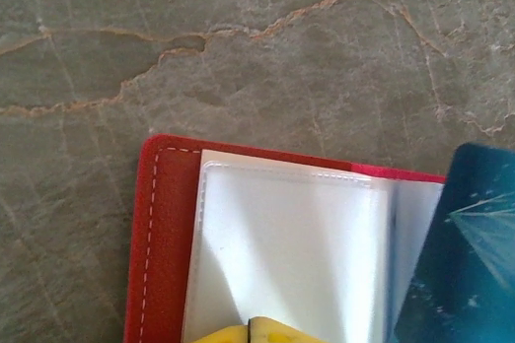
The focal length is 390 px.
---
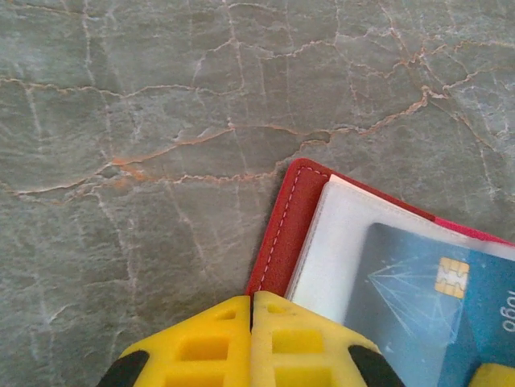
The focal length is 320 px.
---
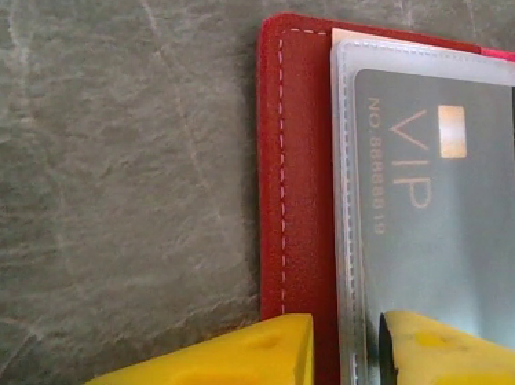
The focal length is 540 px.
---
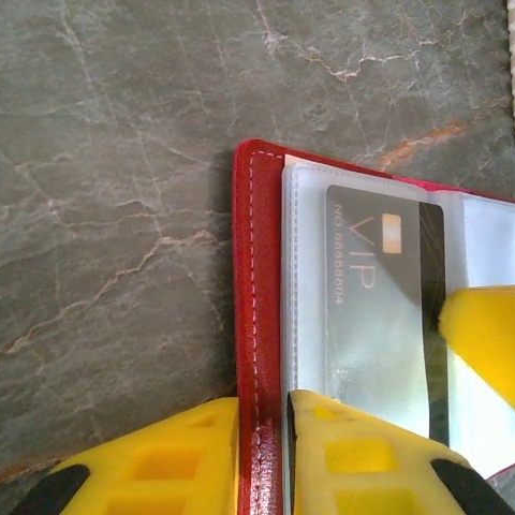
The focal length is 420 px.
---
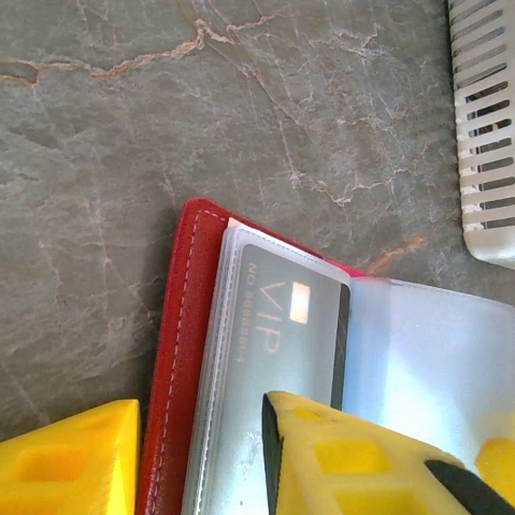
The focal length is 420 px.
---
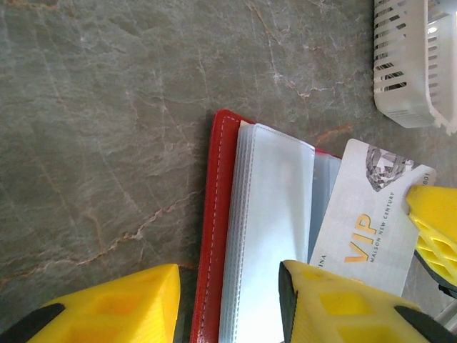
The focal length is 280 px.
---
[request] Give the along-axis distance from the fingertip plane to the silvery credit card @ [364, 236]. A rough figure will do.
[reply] That'd be 48 millimetres.
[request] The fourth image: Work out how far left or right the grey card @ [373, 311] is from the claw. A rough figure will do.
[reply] It's 27 millimetres to the right.
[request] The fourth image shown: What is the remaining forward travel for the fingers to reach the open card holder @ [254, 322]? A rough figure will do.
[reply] Around 11 millimetres to go.
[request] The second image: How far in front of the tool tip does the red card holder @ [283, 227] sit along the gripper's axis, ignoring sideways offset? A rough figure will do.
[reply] The red card holder @ [283, 227] is 19 millimetres ahead.
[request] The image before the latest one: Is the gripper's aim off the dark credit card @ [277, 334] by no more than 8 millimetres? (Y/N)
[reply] N
